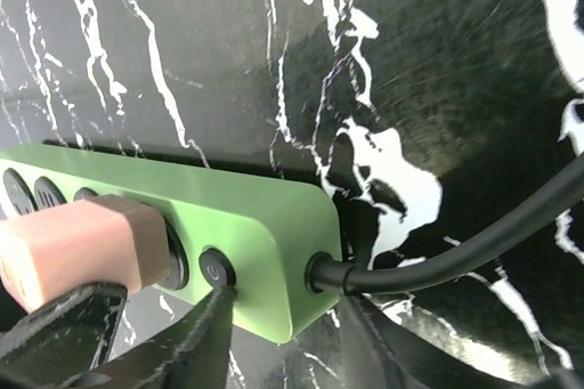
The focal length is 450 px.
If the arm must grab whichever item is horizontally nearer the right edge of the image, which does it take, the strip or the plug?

the strip

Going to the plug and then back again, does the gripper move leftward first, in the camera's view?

yes

